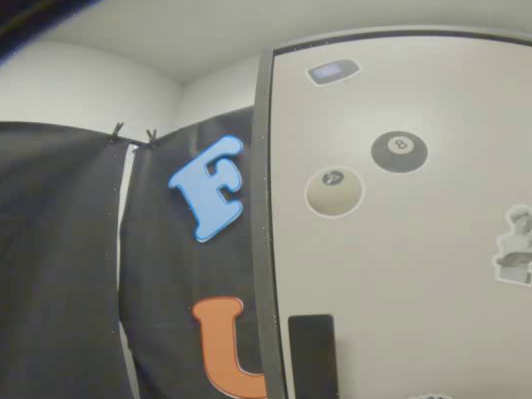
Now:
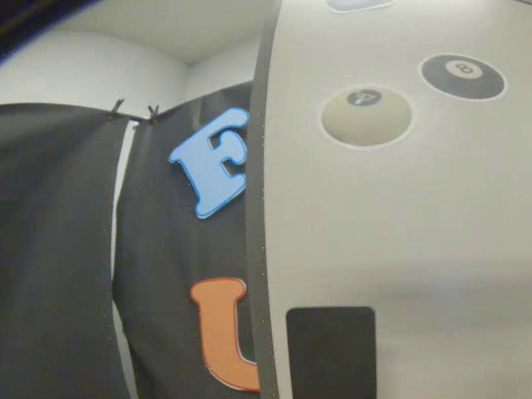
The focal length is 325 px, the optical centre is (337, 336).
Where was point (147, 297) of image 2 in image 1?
[151, 314]
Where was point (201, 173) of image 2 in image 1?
[200, 198]
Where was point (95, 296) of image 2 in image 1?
[102, 313]
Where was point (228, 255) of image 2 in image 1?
[227, 276]
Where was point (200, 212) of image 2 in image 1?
[200, 236]
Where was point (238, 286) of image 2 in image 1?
[236, 304]
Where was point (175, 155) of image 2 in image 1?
[174, 180]
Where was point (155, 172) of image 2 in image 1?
[155, 196]
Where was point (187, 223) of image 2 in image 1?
[187, 246]
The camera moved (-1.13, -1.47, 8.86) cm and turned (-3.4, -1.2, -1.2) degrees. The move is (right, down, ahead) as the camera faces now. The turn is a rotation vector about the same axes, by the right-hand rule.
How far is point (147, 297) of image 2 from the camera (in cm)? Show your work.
In image 1: (151, 314)
Lens distortion: too large to triangulate
Depth ≈ 89.3 cm
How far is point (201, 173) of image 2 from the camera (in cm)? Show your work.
In image 1: (200, 198)
Lens distortion: too large to triangulate
Depth ≈ 84.4 cm
